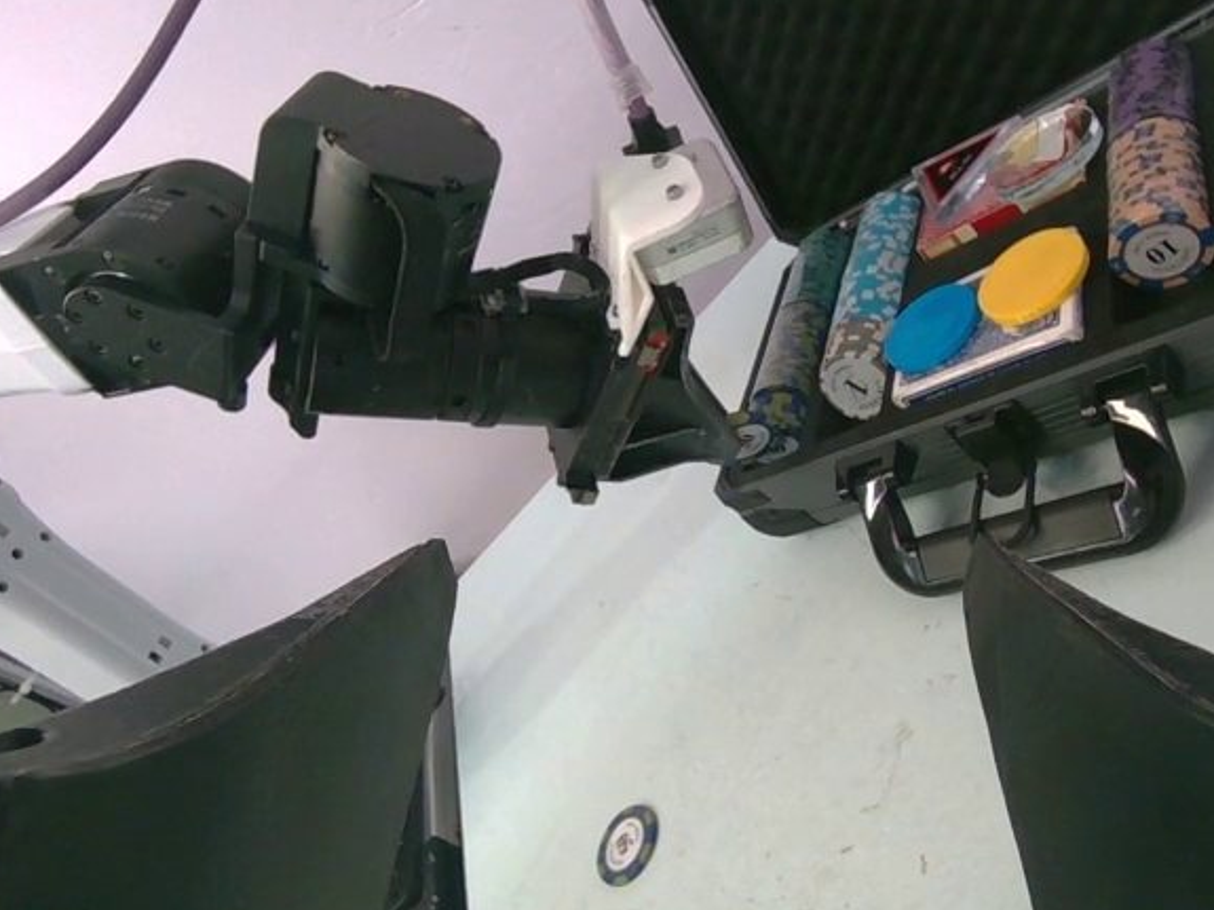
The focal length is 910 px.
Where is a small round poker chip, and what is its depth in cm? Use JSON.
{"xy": [630, 841], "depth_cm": 45.5}
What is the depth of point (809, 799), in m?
0.392
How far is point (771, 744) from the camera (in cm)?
42.9
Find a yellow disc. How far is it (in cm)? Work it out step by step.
Location: (1033, 277)
Endpoints: (993, 318), (1078, 233)
Apparent size = sqrt((1078 - 993)**2 + (318 - 233)**2) = 120 px
Physical size ~ 5.0 cm
Distance = focal length * physical size / apparent size = 910 * 5.0 / 120 = 37.9 cm
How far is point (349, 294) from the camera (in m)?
0.305
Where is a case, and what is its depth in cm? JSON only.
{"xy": [860, 55], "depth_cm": 54.3}
